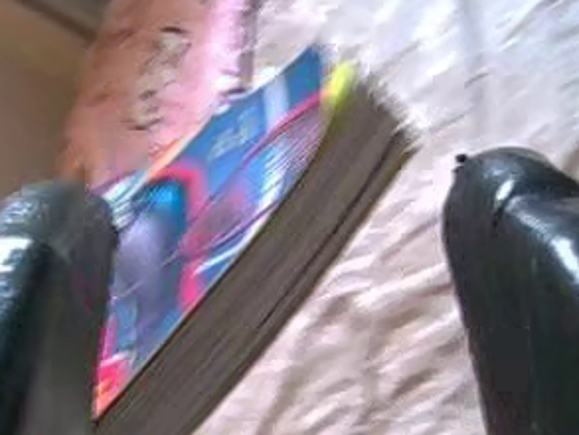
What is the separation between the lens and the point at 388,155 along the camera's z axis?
15.1cm

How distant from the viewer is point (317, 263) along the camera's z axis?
152 mm

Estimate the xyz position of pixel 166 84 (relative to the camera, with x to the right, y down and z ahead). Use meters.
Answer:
(-0.176, -0.191, 1.149)

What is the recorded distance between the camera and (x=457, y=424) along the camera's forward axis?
49.3cm

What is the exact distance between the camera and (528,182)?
83 mm

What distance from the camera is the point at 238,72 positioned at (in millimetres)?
970

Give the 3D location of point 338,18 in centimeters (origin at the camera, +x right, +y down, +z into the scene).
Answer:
(5.2, -21.0, 85.8)

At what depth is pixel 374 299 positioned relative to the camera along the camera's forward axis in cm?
61.4

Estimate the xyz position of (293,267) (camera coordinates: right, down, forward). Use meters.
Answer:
(0.001, 0.010, 0.150)

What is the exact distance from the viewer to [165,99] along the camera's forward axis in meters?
1.130

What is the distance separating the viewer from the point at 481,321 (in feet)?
0.282

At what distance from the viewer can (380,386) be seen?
0.567 m
